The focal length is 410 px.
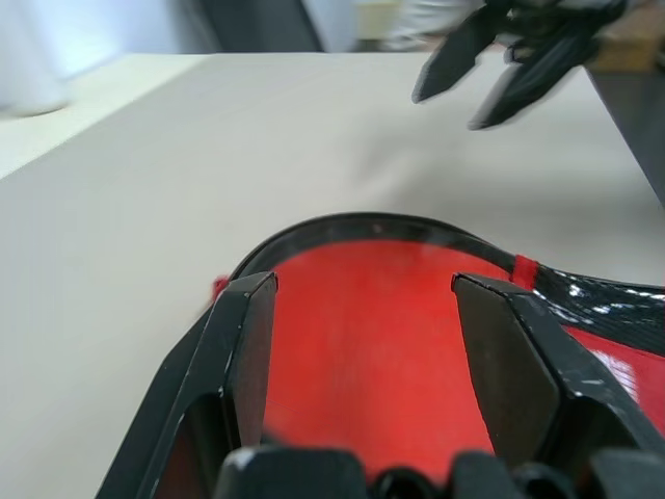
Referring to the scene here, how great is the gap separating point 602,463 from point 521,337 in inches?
0.81

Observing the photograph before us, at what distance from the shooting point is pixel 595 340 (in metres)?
0.213

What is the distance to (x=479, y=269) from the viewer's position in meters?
0.241

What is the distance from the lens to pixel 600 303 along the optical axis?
0.734ft

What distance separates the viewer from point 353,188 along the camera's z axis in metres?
0.360

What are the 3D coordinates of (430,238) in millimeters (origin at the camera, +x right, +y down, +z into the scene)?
(62, -8, 258)

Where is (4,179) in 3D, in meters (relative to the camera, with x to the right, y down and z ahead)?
(-0.361, -0.079, 0.444)

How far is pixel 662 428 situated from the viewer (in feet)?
0.571

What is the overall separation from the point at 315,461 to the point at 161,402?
0.079 ft

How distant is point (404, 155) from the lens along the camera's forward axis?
395 millimetres

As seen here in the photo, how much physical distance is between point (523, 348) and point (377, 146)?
367 mm

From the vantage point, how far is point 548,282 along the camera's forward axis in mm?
226

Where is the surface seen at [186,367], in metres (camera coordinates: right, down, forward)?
(-0.023, 0.018, 0.064)

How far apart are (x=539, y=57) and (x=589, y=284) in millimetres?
126

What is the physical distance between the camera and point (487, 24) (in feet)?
0.794

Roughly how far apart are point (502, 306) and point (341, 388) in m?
0.132

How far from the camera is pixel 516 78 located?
0.696 ft
